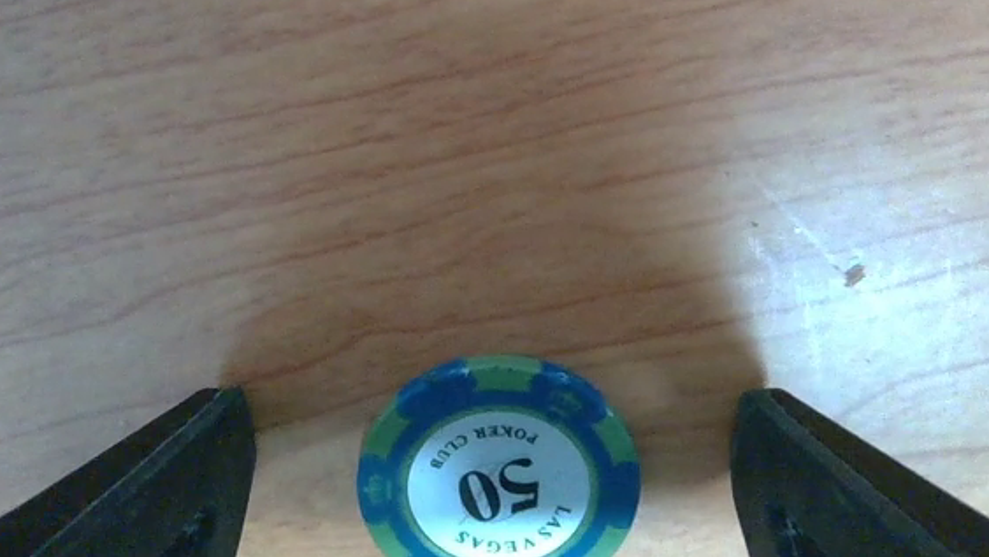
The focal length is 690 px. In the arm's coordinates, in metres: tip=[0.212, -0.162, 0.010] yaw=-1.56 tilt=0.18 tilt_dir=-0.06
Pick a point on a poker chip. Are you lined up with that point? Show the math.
Poker chip: at (499, 475)
Going straight down, the gripper lands at: (492, 432)
Gap right in the image ≈ 0.001 m
Gap up in the image ≈ -0.006 m
Image right, in the arm's axes = (cos(yaw), sin(yaw)) = (cos(-1.56), sin(-1.56)) = (0.011, -1.000)
Image up, in the arm's axes = (-sin(yaw), cos(yaw)) = (1.000, 0.011)
Move = gap right * image right + gap up * image up = 0.001 * (0.011, -1.000) + (-0.006) * (1.000, 0.011) = (-0.006, -0.001) m
New position = tip + move = (0.212, -0.162) + (-0.006, -0.001) = (0.206, -0.163) m
Distance to move = sqrt((-0.006)^2 + (-0.001)^2) = 0.006 m
Lined up (within 0.02 m)? 0.006 < 0.02, so yes
